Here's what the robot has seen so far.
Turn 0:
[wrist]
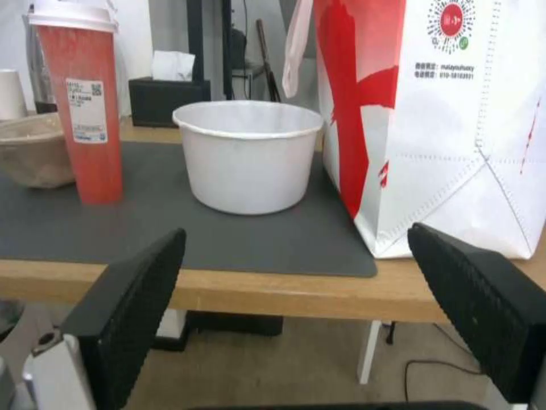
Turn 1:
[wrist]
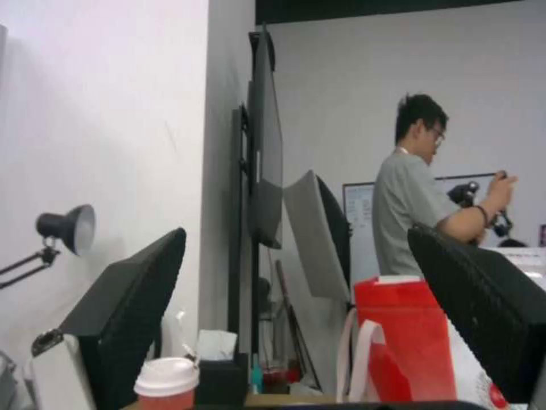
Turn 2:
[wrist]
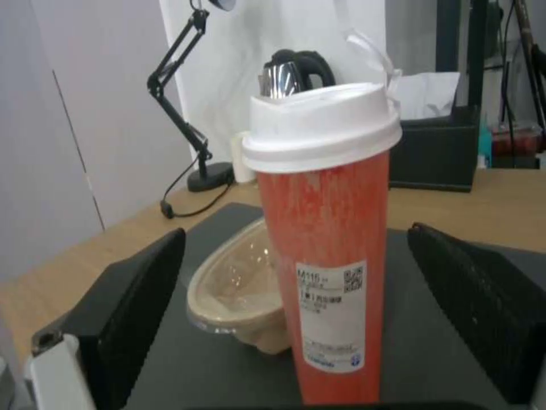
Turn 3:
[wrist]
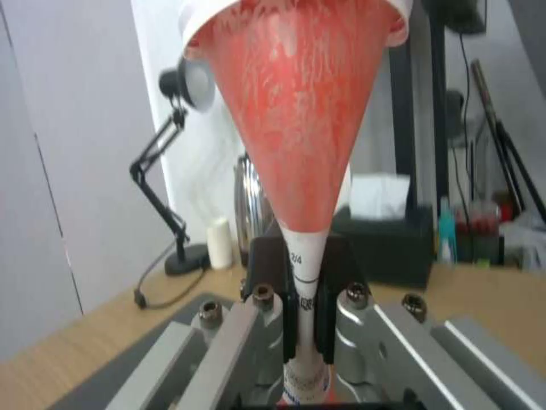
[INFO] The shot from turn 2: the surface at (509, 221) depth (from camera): 0.400 meters
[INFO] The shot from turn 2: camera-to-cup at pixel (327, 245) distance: 0.138 meters
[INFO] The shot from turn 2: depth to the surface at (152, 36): 1.100 meters
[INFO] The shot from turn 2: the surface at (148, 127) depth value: 1.149 meters
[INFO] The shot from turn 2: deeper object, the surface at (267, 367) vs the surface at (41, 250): The surface at (41, 250)
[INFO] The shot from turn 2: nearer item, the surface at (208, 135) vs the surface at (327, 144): The surface at (327, 144)
